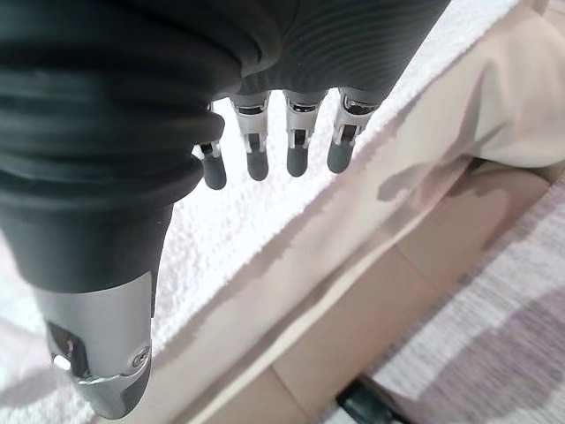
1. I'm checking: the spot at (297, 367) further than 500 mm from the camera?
No.
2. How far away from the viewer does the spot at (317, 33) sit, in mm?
69 mm.
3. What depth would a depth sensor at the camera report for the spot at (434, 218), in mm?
370 mm.
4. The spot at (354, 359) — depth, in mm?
352 mm.
